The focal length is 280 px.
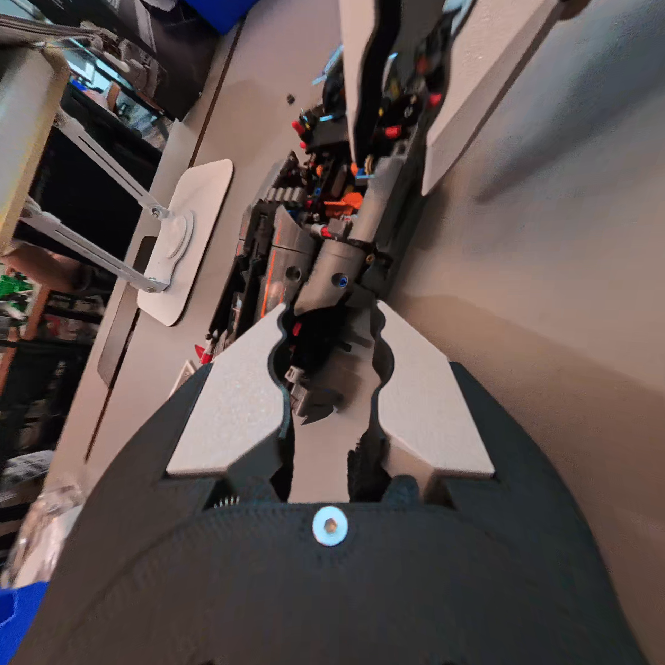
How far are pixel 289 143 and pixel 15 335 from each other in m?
1.653

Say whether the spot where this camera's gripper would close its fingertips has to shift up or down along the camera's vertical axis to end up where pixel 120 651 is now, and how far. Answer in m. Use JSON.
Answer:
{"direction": "down", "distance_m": 0.058}

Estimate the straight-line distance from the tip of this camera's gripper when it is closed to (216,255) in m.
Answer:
0.232

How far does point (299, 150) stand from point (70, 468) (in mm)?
603

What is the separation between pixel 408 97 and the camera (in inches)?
5.94

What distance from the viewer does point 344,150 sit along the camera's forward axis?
17.8cm

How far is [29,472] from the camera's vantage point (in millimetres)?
1867

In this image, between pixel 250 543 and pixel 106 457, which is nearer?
pixel 250 543

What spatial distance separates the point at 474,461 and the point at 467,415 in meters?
0.014

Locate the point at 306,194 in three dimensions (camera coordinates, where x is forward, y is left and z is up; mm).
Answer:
(166, 16, 82)

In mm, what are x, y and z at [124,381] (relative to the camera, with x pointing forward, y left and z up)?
(408, 305, -71)

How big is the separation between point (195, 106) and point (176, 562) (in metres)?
0.655

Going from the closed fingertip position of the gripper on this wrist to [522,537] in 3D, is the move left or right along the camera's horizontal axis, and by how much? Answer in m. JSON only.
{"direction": "right", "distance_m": 0.035}

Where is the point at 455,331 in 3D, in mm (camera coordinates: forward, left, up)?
(149, -66, 0)

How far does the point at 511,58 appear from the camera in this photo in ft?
0.281

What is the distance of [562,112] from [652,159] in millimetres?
50

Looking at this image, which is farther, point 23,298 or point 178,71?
point 23,298

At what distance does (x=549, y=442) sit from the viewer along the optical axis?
0.116 metres

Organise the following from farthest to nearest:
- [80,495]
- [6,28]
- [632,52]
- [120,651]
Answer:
[80,495], [6,28], [632,52], [120,651]

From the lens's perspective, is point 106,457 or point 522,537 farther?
point 106,457

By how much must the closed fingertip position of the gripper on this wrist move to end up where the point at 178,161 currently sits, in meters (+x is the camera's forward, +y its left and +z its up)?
(0.324, 0.262, 0.276)

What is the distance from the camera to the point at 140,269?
0.470 m

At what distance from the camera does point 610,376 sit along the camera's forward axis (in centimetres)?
11.1

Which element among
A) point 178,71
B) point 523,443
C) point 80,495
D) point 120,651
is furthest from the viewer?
point 178,71

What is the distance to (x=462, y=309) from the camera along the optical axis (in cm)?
14.9

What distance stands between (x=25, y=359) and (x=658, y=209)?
1935mm

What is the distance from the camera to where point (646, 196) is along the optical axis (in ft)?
0.381
